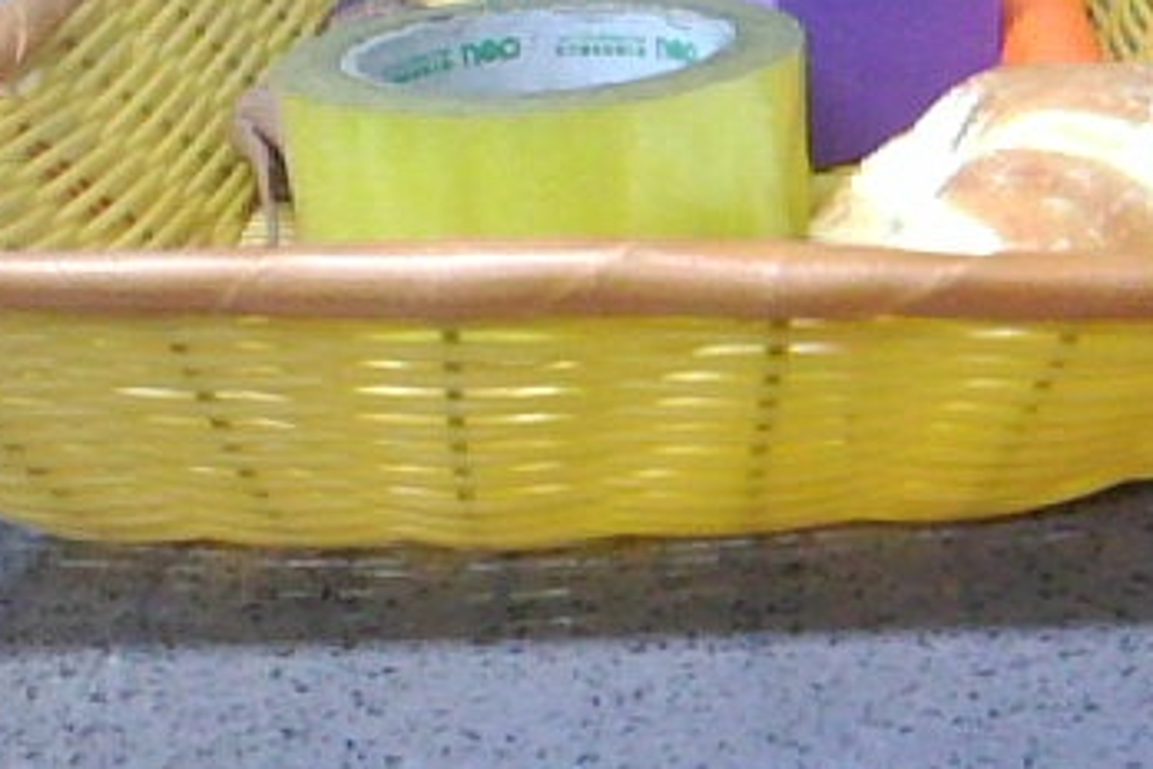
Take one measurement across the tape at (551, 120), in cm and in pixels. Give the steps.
Real size: about 10.4 cm
Edge pixels: (280, 118), (806, 113)
Size in the image = sqrt((806 - 280)^2 + (118 - 113)^2) = 526 px
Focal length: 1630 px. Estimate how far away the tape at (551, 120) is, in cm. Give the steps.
Distance = focal length * real size / size in the image = 1630 * 10.4 / 526 = 32.2 cm
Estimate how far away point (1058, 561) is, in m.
0.273
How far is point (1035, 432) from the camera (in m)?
0.261
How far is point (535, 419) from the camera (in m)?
0.253
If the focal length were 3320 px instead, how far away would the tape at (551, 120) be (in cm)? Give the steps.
Distance = focal length * real size / size in the image = 3320 * 10.4 / 526 = 65.6 cm
